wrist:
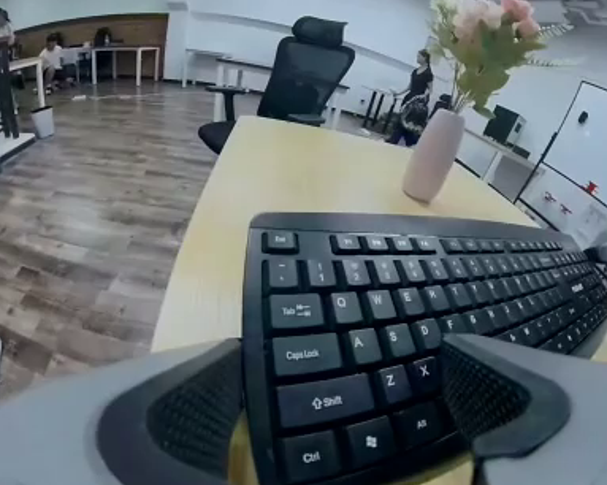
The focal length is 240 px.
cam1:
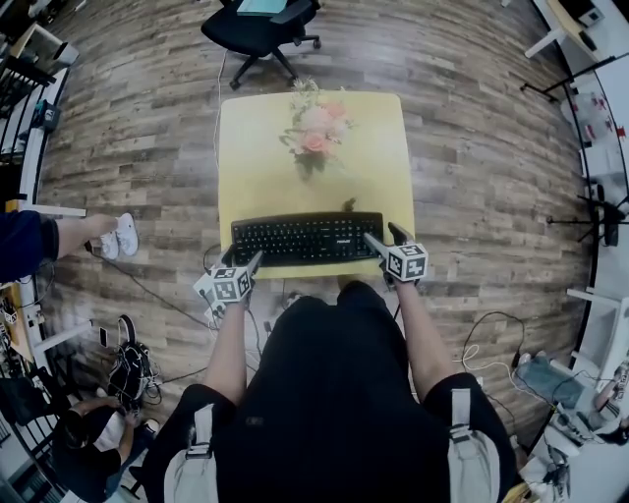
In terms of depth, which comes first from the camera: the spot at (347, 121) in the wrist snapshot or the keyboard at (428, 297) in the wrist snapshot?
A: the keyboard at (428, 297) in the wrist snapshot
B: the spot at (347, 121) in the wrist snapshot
A
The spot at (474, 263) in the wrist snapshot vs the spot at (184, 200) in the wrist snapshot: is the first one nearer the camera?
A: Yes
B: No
A
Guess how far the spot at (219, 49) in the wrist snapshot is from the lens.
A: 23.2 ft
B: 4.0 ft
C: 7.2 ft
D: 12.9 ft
D
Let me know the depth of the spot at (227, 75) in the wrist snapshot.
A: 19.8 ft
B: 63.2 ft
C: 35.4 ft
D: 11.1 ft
D
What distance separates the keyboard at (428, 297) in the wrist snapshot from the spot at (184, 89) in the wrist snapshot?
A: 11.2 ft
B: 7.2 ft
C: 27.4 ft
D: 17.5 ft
D
